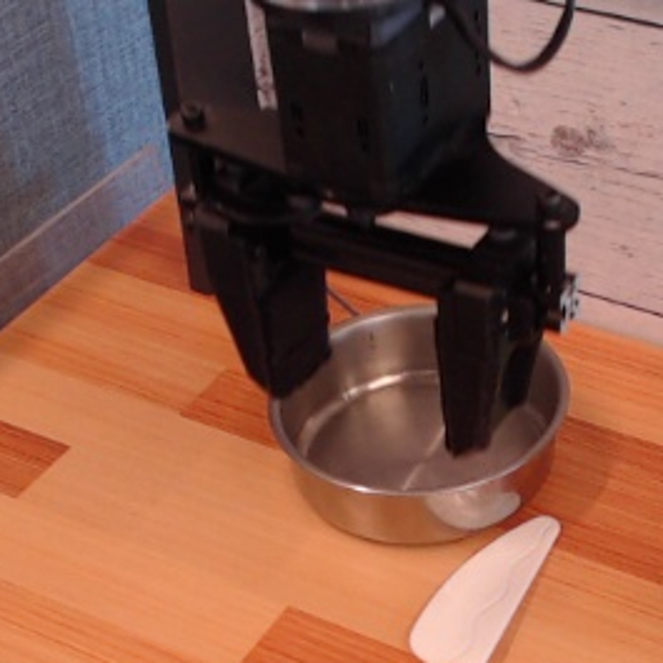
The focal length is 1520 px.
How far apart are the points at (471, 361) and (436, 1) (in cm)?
7.5
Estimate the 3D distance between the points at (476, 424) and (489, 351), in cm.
2.3
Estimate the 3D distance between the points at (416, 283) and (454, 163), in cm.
2.8
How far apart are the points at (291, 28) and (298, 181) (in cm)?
3.5
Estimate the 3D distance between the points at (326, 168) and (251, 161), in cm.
2.2
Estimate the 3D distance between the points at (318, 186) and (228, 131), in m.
0.03
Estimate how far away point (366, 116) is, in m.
0.31
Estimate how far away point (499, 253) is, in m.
0.33
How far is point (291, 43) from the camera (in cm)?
30.7
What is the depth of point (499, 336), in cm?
33.1
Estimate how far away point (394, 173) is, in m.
0.32
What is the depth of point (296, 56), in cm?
30.9
